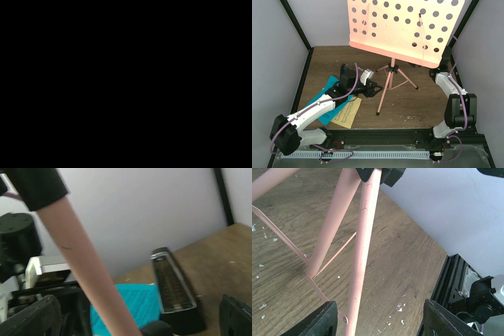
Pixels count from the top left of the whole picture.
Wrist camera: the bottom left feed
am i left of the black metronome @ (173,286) Yes.
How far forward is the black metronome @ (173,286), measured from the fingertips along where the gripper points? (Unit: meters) 0.299 meters.
